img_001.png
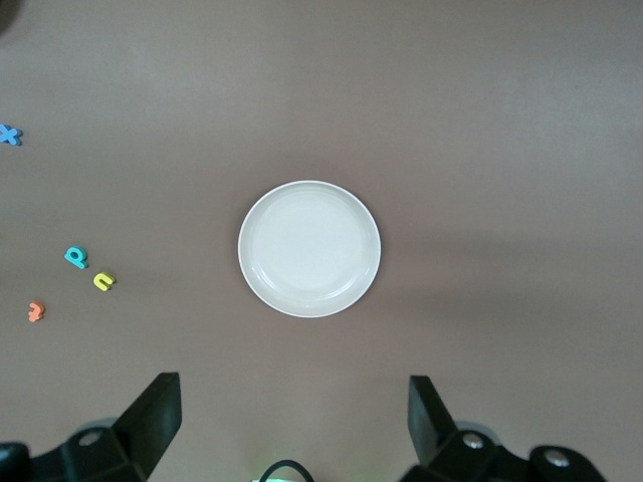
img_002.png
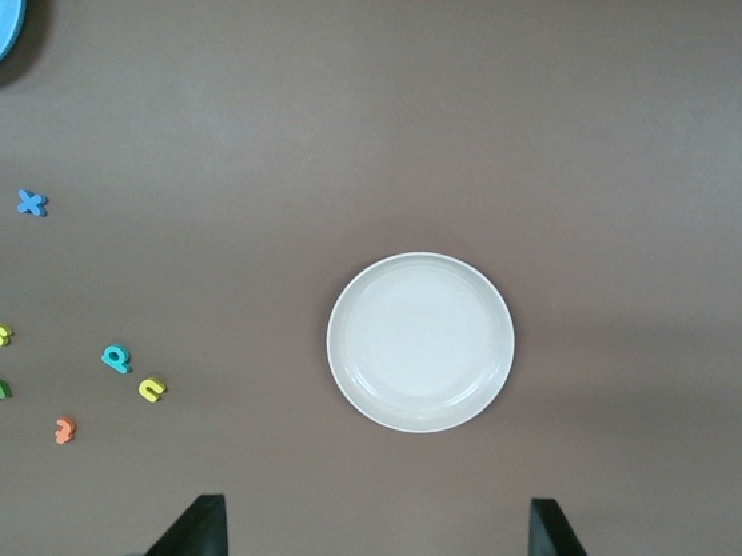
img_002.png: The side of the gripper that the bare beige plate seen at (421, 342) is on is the right.
